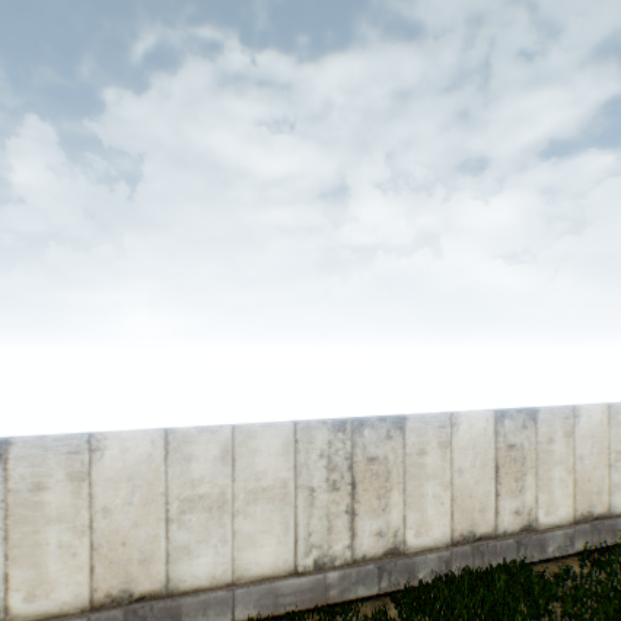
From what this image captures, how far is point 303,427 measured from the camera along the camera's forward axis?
29.3 ft

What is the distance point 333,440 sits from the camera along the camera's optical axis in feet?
30.0

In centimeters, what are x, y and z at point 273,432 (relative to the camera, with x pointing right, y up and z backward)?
(-72, -242, -870)

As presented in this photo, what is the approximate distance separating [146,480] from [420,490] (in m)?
5.68

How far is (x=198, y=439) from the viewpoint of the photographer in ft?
26.8

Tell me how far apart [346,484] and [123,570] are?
4.35 m

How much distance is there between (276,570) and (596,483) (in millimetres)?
8613

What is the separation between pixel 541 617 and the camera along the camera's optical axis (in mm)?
8611

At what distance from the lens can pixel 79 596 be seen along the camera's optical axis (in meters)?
7.23

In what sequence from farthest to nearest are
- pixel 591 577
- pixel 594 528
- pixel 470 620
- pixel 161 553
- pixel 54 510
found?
pixel 594 528
pixel 591 577
pixel 470 620
pixel 161 553
pixel 54 510

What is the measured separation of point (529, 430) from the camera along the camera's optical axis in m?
11.0

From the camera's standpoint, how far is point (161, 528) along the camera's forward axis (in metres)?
7.79

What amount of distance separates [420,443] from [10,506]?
768 cm

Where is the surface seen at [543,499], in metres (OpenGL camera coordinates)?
(5.60, -4.68, -11.04)

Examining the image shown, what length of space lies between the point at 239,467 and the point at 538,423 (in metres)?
7.34

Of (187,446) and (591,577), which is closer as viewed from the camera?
(187,446)

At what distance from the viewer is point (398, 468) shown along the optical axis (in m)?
9.64

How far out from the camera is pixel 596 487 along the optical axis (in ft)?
38.5

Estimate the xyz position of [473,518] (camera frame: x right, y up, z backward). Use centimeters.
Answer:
(366, -480, -1025)

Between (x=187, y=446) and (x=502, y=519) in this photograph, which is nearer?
(x=187, y=446)

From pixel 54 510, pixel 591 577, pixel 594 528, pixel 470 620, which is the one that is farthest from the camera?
pixel 594 528

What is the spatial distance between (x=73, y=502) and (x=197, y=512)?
206 cm

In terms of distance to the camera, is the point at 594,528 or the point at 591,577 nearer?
the point at 591,577
